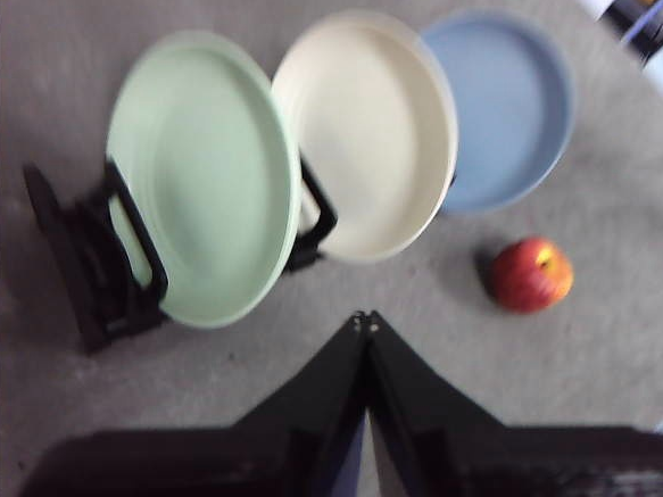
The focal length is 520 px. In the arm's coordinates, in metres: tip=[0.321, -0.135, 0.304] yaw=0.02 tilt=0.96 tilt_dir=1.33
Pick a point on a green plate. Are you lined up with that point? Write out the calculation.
Green plate: at (206, 158)
Going straight down, the gripper lands at: (226, 468)
Offset right in the picture ~ -0.051 m
Offset up in the picture ~ 0.179 m
Picture right, in the arm's axes = (cos(yaw), sin(yaw)) = (cos(0.02), sin(0.02)) = (1.000, 0.020)
Picture up, in the arm's axes = (-sin(yaw), cos(yaw)) = (-0.020, 1.000)
Move = offset right * picture right + offset up * picture up = -0.051 * (1.000, 0.020) + 0.179 * (-0.020, 1.000) = (-0.055, 0.178) m
Goal = tip + move = (0.321, -0.135) + (-0.055, 0.178) = (0.266, 0.043) m
Distance to move = sqrt((-0.055)**2 + 0.178**2) = 0.186 m
Lined up (within 0.02 m)? 0.186 >= 0.02, so no
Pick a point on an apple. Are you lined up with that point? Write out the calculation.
Apple: at (532, 274)
Going straight down, the gripper lands at: (226, 468)
Offset right in the picture ~ 0.252 m
Offset up in the picture ~ 0.167 m
Picture right, in the arm's axes = (cos(yaw), sin(yaw)) = (cos(0.02), sin(0.02)) = (1.000, 0.020)
Picture up, in the arm's axes = (-sin(yaw), cos(yaw)) = (-0.020, 1.000)
Move = offset right * picture right + offset up * picture up = 0.252 * (1.000, 0.020) + 0.167 * (-0.020, 1.000) = (0.249, 0.172) m
Goal = tip + move = (0.321, -0.135) + (0.249, 0.172) = (0.570, 0.037) m
Distance to move = sqrt(0.249**2 + 0.172**2) = 0.303 m
Lined up (within 0.02 m)? 0.303 >= 0.02, so no
